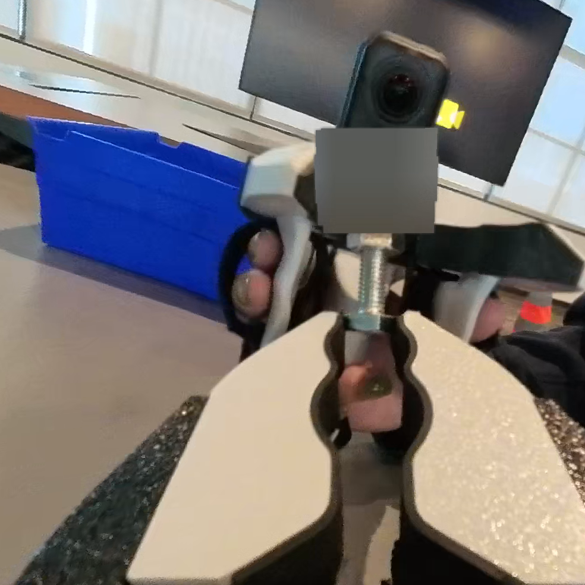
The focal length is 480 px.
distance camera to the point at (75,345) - 0.327 metres.
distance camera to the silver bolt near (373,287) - 0.125 metres.
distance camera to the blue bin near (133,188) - 0.436 metres.
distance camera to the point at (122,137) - 0.559 metres.
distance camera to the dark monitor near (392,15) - 2.645 metres.
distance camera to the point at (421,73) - 0.224 metres.
